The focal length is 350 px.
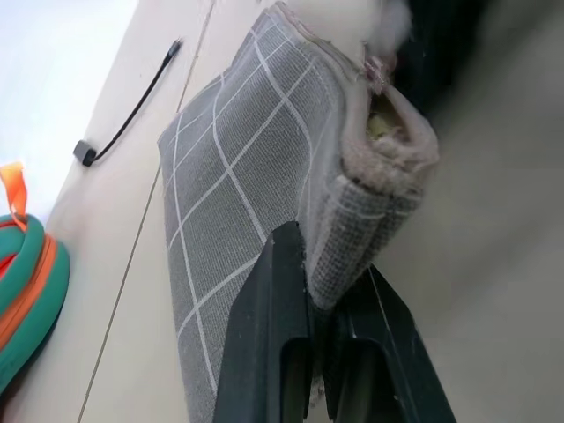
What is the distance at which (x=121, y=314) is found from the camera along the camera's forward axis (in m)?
0.24

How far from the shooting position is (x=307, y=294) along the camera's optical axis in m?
0.06

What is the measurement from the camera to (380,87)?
7.1 cm

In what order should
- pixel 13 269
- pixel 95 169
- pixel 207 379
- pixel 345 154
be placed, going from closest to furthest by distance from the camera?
pixel 345 154 < pixel 207 379 < pixel 13 269 < pixel 95 169

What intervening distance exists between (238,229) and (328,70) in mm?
59

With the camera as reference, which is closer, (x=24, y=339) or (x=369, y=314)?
(x=369, y=314)

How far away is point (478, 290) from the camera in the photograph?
0.321 ft

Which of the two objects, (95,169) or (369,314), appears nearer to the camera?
(369,314)

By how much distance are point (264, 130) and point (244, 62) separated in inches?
2.13

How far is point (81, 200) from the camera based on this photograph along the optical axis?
15.96 inches

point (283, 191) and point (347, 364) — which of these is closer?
point (347, 364)

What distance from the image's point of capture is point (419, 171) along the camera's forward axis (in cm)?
5.6

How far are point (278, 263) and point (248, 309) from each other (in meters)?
0.01

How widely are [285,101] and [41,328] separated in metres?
0.29

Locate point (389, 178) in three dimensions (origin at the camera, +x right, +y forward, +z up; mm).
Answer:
(17, 54, 5)

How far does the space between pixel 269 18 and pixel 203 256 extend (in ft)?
0.36

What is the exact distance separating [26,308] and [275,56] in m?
0.28

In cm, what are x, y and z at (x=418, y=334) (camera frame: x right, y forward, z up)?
(2.4, 6.1, -2.2)

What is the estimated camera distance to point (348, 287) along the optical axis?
62 mm

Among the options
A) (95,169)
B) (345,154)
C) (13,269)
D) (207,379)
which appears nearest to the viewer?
(345,154)

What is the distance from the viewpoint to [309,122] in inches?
4.20

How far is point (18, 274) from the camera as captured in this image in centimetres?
27.0

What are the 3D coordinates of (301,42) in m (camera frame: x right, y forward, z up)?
(0.008, 0.124, 0.061)
